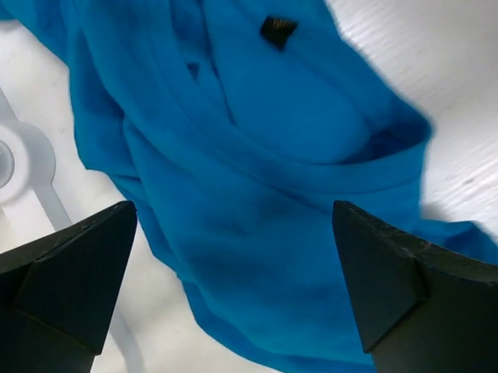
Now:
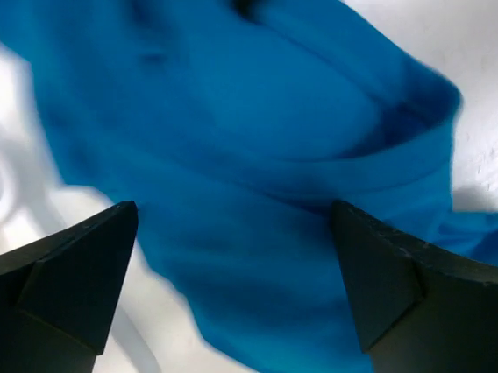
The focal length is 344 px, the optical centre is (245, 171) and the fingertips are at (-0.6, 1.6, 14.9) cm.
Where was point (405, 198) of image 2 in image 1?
[384, 200]
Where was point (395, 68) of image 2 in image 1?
[383, 100]
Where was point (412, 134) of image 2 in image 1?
[394, 151]
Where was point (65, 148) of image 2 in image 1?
[92, 135]
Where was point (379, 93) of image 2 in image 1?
[369, 117]
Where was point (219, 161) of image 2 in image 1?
[237, 157]
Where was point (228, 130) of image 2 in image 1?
[245, 132]
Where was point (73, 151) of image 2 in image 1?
[99, 138]
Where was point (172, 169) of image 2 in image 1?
[197, 159]
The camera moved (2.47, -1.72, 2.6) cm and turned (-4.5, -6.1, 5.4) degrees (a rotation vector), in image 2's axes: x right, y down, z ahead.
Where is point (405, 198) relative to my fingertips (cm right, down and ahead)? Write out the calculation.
In image 1: (384, 200)
Lens distortion: small
With the camera's turn undone = (384, 200) rotated by (4.5, 6.1, -5.4) degrees = (429, 158)
Parallax in y = 158 - 198 = -40 px
Pixels from centre = 158 - 171 = -13 px
Depth = (focal length * move down - pixels from centre * move ahead) / parallax = (344 * (-1.72) - (-13) * 2.6) / (-40) = (-591.68 - (-33.8)) / (-40) = -557.88 / (-40) = 13.9 cm
Right of the camera = (x - centre x) * depth / focal length = (405 - 245) * 13.9 / 344 = 6.5 cm
Down from the camera = (y - centre y) * depth / focal length = (198 - 171) * 13.9 / 344 = 1.1 cm
Offset = (right, down, depth) - fingertips = (6.5, 1.1, 13.9) - (-0.6, 1.6, 14.9) = (7.1, -0.5, -1.0) cm
Would closing now pinch that exact spot? no
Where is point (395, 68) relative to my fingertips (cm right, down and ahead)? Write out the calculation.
In image 1: (383, 100)
Lens distortion: small
With the camera's turn undone = (383, 100) rotated by (4.5, 6.1, -5.4) degrees = (422, 51)
Parallax in x = 422 - 395 = 27 px
Pixels from centre = 422 - 245 = 177 px
Depth = (focal length * move right - pixels from centre * move ahead) / parallax = (344 * 2.47 - 177 * 2.6) / 27 = (849.68 - 460.2) / 27 = 389.48 / 27 = 14.4 cm
Right of the camera = (x - centre x) * depth / focal length = (395 - 245) * 14.4 / 344 = 6.3 cm
Down from the camera = (y - centre y) * depth / focal length = (68 - 171) * 14.4 / 344 = -4.3 cm
Offset = (right, down, depth) - fingertips = (6.3, -4.3, 14.4) - (-0.6, 1.6, 14.9) = (6.9, -5.9, -0.5) cm
Would closing now pinch that exact spot? no
